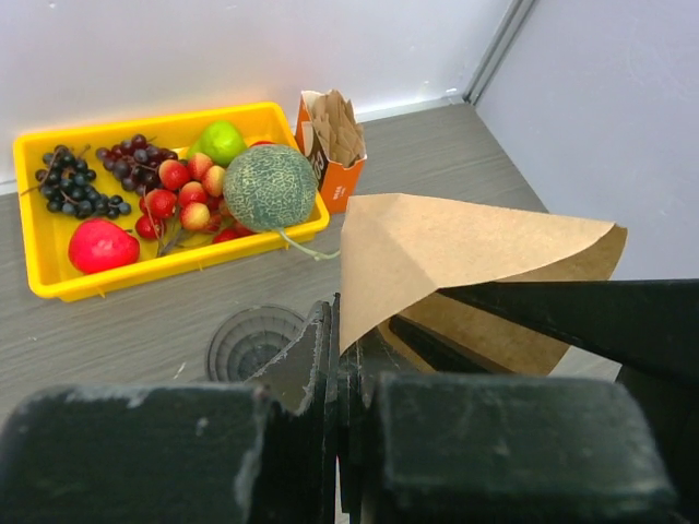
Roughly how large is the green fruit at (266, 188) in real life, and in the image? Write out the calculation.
Physical size ~ 11.4 cm
Edge pixels: (224, 188), (316, 188)
Apparent size = 316 - 224 = 92 px
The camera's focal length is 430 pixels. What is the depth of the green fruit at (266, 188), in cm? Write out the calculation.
Distance from the camera = focal length * physical size / apparent size = 430 * 11.4 / 92 = 53.3 cm
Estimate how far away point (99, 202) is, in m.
0.581
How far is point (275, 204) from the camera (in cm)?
51.9
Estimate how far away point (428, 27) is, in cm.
71.8
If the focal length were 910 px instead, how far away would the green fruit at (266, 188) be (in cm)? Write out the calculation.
Distance from the camera = focal length * physical size / apparent size = 910 * 11.4 / 92 = 112.8 cm
